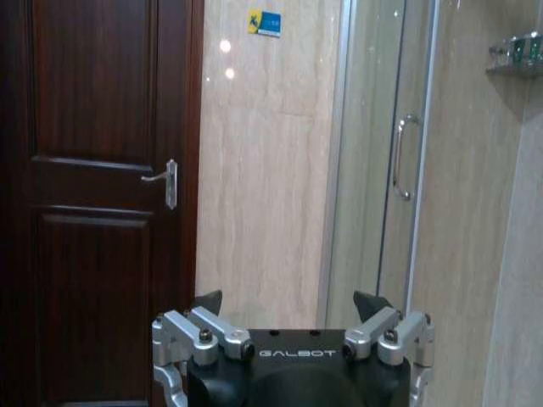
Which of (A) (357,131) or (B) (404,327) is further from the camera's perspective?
(A) (357,131)

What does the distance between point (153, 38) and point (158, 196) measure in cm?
46.3

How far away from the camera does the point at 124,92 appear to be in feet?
3.469

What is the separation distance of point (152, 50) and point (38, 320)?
36.98 inches

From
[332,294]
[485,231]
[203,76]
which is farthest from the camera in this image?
[485,231]

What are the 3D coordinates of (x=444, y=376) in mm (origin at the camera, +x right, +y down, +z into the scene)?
(788, 585, 1244)

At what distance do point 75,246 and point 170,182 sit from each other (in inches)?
16.77

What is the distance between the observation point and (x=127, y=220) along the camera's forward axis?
110.5 cm

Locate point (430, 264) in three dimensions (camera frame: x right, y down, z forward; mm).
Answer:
(689, 187, 1189)

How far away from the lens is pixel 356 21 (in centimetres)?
102.2

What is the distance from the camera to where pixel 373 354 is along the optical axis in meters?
0.136

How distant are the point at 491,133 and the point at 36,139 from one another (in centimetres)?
185.8

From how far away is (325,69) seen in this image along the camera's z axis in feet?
3.481

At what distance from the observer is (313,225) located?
1115 mm

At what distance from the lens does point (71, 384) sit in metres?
1.151

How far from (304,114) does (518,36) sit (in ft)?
2.978

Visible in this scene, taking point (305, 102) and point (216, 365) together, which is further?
point (305, 102)

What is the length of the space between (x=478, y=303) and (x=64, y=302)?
1813 millimetres

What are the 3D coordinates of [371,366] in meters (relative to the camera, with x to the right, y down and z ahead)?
(0.046, 0.057, 0.129)

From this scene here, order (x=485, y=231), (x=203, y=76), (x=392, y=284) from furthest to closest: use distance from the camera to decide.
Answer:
(x=485, y=231)
(x=203, y=76)
(x=392, y=284)

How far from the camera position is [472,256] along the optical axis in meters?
1.216

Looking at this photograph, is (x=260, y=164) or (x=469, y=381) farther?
(x=469, y=381)

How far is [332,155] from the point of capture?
1083mm
